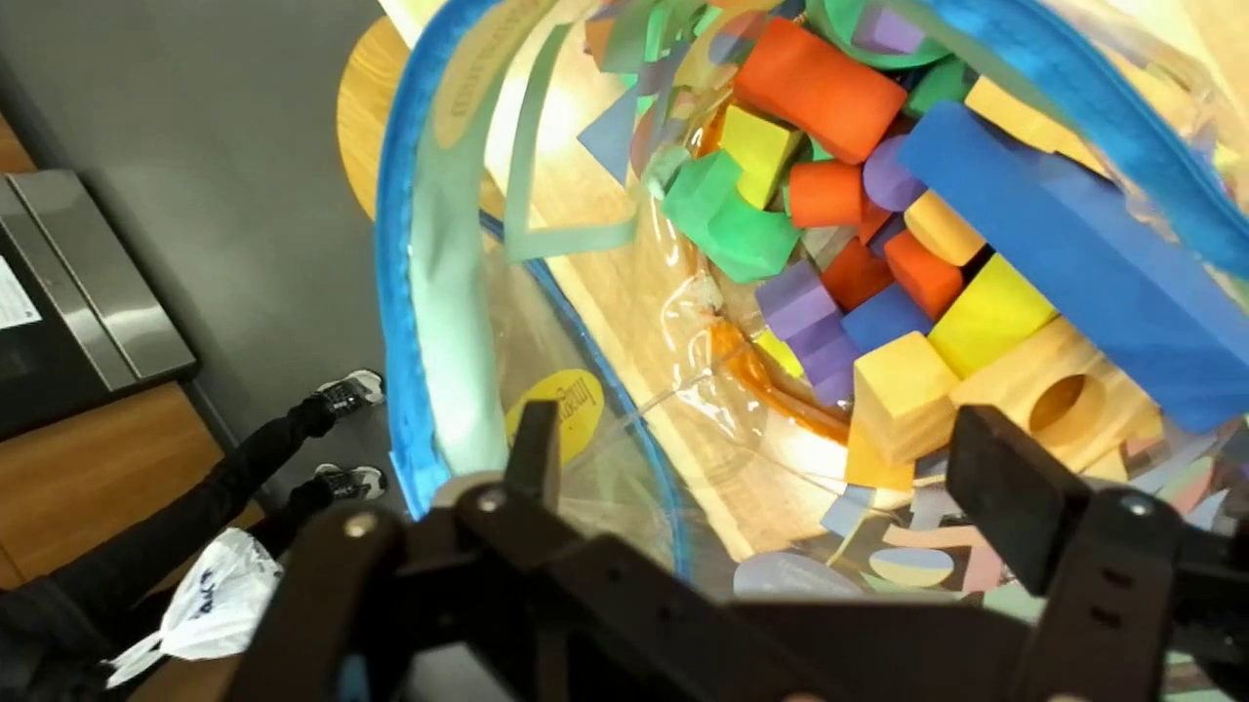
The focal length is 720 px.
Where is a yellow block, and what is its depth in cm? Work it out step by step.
Position in the image: (989, 311)
Edge pixels: (960, 296), (1012, 349)
Size in the image = sqrt((1012 - 960)^2 + (349 - 296)^2) = 74 px
Physical size: about 3.4 cm
Depth = focal length * physical size / size in the image = 720 * 3.4 / 74 = 33.1 cm
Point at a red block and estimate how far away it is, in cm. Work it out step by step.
Position in the image: (819, 87)
Edge pixels: (751, 52), (884, 133)
Size in the image = sqrt((884 - 751)^2 + (133 - 52)^2) = 156 px
Physical size: about 7.6 cm
Depth = focal length * physical size / size in the image = 720 * 7.6 / 156 = 35.1 cm
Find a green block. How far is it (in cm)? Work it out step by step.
Position in the image: (732, 218)
Edge pixels: (680, 167), (780, 272)
Size in the image = sqrt((780 - 680)^2 + (272 - 167)^2) = 145 px
Physical size: about 8.7 cm
Depth = focal length * physical size / size in the image = 720 * 8.7 / 145 = 43.2 cm
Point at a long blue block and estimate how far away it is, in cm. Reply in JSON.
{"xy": [1072, 254], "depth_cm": 28.6}
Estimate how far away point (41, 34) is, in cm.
227.8
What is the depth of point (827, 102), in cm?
34.4
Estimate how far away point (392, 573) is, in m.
0.101
